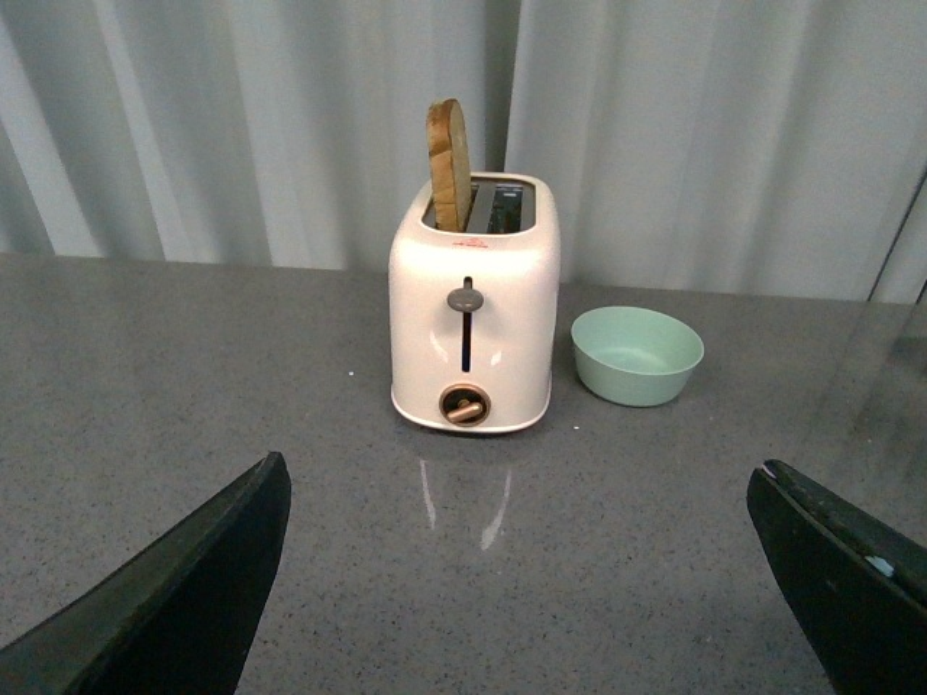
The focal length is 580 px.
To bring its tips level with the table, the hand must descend 236 millimetres.
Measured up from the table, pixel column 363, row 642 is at 0 millimetres.
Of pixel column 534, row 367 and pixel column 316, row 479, pixel column 534, row 367 is higher.
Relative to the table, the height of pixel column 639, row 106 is 217 millimetres.
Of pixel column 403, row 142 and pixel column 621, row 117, pixel column 621, row 117 is higher.
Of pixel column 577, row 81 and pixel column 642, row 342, pixel column 577, row 81 is higher.
